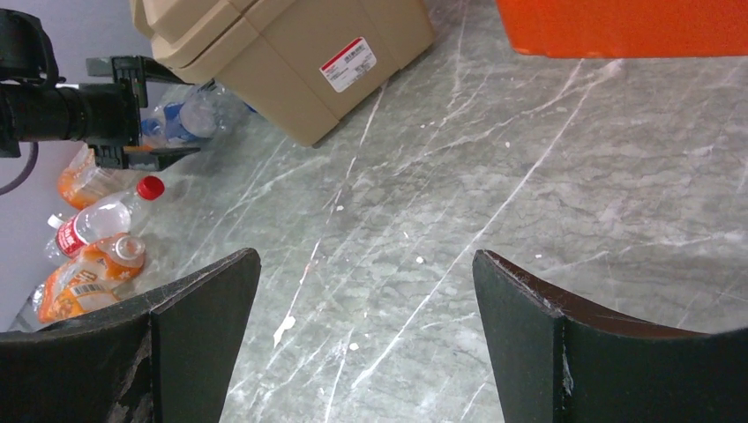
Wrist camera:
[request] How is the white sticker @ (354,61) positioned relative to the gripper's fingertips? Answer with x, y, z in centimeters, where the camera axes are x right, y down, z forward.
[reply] -2.2, -17.3, 24.8
